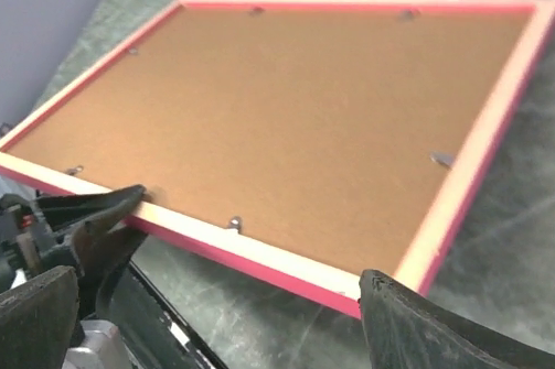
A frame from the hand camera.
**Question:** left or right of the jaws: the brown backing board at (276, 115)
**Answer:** right

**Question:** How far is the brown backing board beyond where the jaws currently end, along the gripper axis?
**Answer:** approximately 24.0 centimetres

